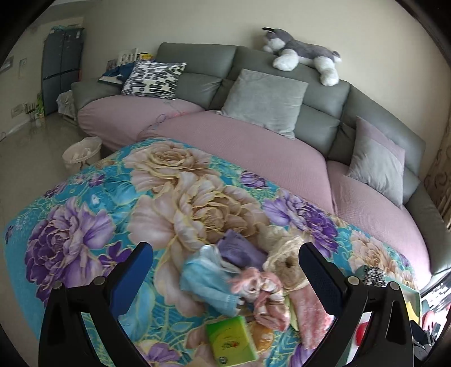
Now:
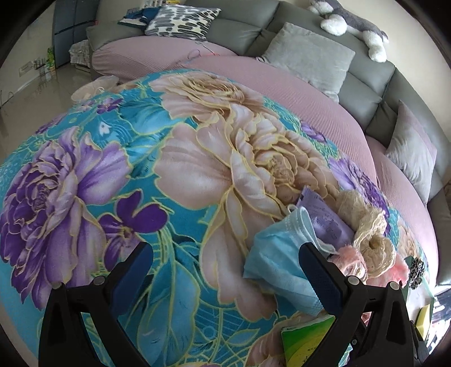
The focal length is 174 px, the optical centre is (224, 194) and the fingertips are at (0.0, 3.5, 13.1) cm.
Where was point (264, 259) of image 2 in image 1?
[186, 277]
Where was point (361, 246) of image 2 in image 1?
[276, 267]
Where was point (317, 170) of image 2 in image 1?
[248, 214]
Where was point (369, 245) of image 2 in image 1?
[287, 265]
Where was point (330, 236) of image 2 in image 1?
[245, 262]
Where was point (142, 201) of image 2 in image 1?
[121, 247]
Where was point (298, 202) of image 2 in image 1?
[219, 241]
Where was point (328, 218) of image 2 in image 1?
[239, 250]
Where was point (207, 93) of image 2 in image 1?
[164, 165]
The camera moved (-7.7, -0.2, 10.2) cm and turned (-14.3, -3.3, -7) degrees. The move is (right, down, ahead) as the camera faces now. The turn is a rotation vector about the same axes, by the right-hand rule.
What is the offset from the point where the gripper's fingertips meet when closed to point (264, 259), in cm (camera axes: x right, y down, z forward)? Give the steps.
In image 1: (186, 277)
Lens distortion: too large to triangulate
Estimated depth ~ 12.3 cm
Right of the camera ~ 3.0 cm
Down from the camera ~ 4.9 cm
Offset = (right, down, depth) - fingertips = (3.0, 4.9, 12.3) - (0.0, 3.5, 13.1) = (3.0, 1.4, -0.8) cm
Would the fingertips close on that exact spot? maybe
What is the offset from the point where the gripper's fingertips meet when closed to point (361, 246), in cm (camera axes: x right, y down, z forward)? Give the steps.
In image 1: (276, 267)
Lens distortion: too large to triangulate
Estimated depth ~ 14.7 cm
Right of the camera ~ 15.7 cm
Down from the camera ~ 5.9 cm
Offset = (right, down, depth) - fingertips = (15.7, 5.9, 14.7) - (0.0, 3.5, 13.1) = (15.7, 2.4, 1.6) cm
Would the fingertips close on that exact spot? no
